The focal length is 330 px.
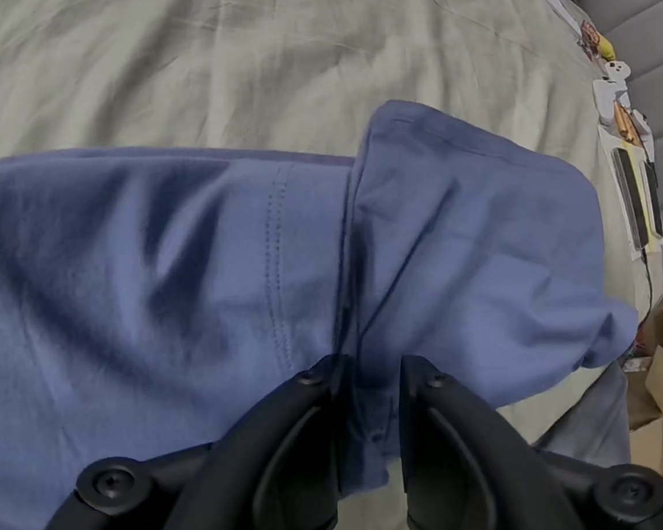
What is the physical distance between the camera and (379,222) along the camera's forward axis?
0.14m

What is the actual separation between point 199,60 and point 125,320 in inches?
4.49

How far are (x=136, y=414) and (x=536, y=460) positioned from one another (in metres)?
0.12

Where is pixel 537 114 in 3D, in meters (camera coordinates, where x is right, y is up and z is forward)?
(0.196, 0.141, 0.248)

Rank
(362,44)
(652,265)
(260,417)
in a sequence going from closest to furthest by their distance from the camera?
(260,417)
(362,44)
(652,265)

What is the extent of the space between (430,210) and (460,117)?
9.5 cm

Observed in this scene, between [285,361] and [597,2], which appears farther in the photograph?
[597,2]

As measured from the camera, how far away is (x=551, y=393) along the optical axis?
20.0cm

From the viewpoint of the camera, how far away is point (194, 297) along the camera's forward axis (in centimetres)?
11.7

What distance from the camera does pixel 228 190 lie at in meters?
0.12

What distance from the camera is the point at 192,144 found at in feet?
0.40

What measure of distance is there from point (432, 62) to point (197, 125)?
0.546ft

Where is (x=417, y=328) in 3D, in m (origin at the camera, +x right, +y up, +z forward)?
(0.039, -0.030, 0.146)

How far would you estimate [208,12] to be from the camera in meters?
0.13

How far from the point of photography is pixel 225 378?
11.7 centimetres

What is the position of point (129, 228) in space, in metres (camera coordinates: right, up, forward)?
(-0.074, 0.011, 0.106)

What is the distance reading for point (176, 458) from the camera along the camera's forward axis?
65mm

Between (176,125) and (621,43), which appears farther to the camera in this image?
(621,43)

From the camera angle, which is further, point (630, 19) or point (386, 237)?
point (630, 19)

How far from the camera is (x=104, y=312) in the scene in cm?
10.1

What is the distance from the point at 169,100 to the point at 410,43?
0.540 ft

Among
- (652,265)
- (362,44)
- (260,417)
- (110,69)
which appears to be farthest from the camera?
(652,265)

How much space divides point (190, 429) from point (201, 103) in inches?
5.12
